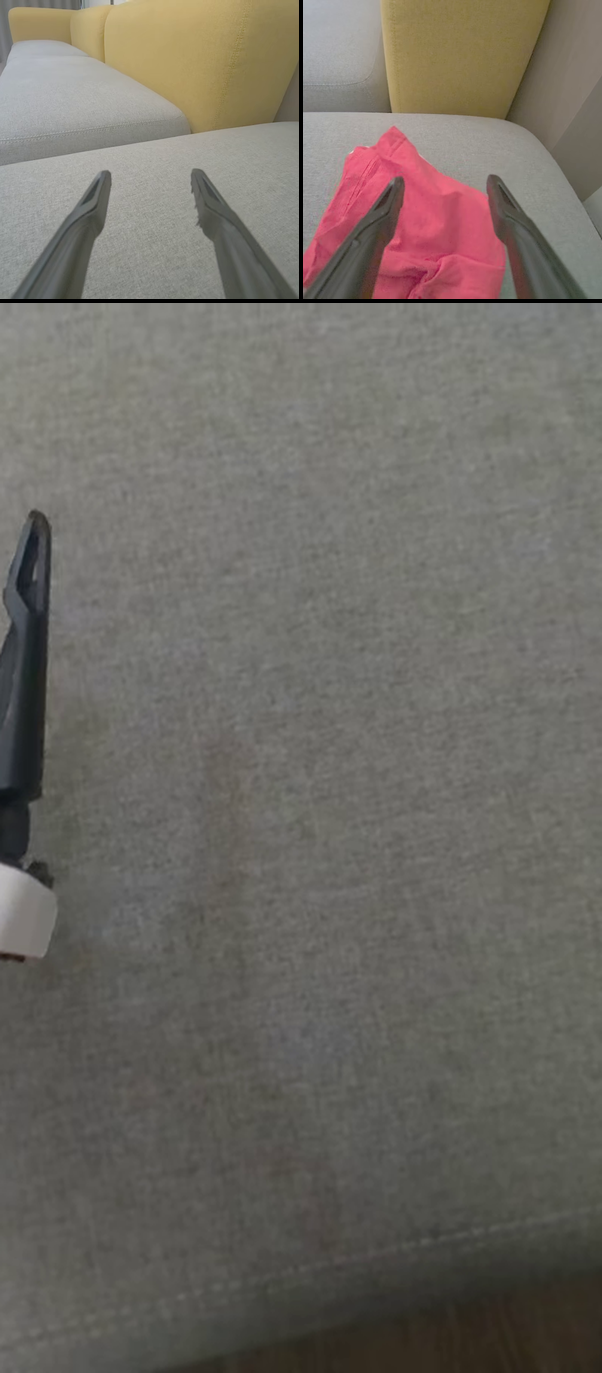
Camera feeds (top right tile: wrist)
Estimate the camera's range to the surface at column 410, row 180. 177 mm
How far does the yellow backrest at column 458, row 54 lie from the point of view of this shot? 405 mm
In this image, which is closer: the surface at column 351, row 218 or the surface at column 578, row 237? the surface at column 351, row 218
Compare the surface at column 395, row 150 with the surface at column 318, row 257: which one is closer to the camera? the surface at column 318, row 257
